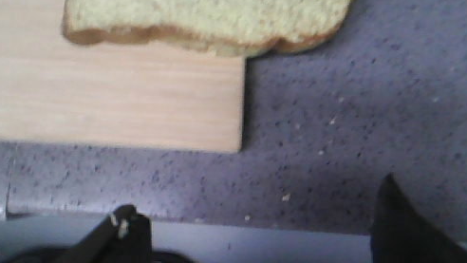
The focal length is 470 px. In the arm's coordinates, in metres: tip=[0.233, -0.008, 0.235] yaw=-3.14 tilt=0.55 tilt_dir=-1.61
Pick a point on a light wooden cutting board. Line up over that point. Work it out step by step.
Light wooden cutting board: pixel (23, 84)
Where the gripper would land: (255, 216)
Offset right in the image ≈ -0.114 m
Offset up in the image ≈ 0.067 m
Image right, in the arm's axes = (cos(yaw), sin(yaw)) = (cos(-3.14), sin(-3.14)) = (-1.000, -0.002)
Image up, in the arm's axes = (-sin(yaw), cos(yaw)) = (0.002, -1.000)
Move = offset right × image right + offset up × image up = -0.114 × (-1.000, -0.002) + 0.067 × (0.002, -1.000) = (0.114, -0.067) m
New position = tip + move = (0.233, -0.008) + (0.114, -0.067) = (0.347, -0.075) m
Length of the move = √(0.114² + (-0.067)²) = 0.132 m
Lined up to begin with (within 0.02 m)? 0.132 ≥ 0.02, so no
